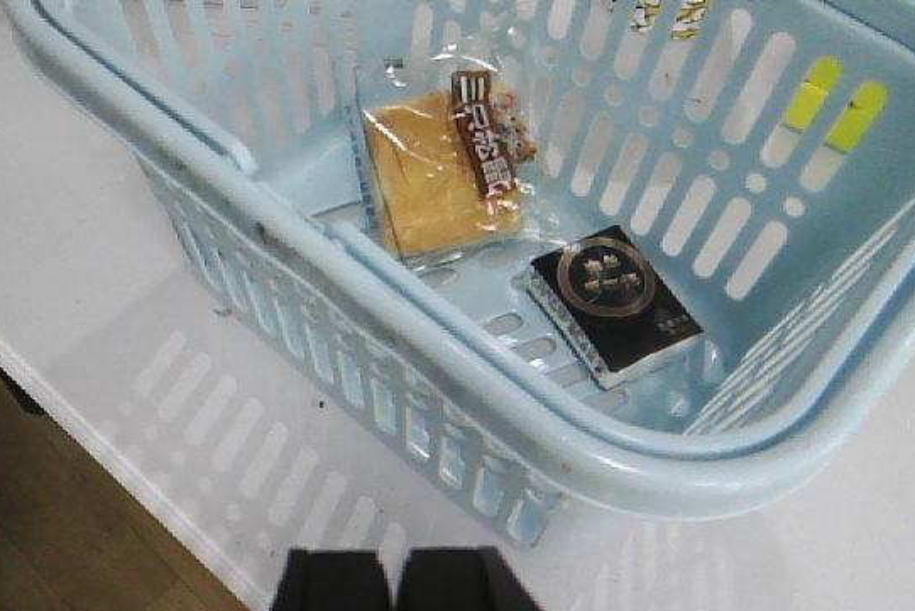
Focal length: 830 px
Query: How wide must the gripper open to fit around the dark tissue pack?
Result: Approximately 3 inches.
